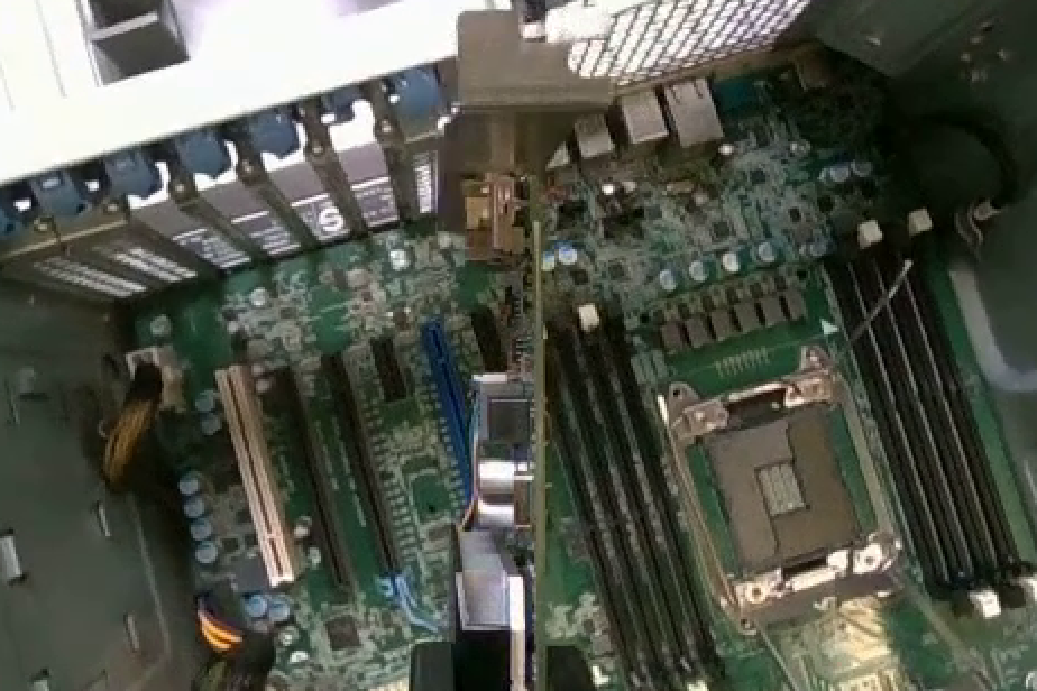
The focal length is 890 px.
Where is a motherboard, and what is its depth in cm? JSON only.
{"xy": [791, 557], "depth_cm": 34.4}
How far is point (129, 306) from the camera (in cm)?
36.1
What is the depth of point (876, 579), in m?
0.339
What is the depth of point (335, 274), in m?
0.359
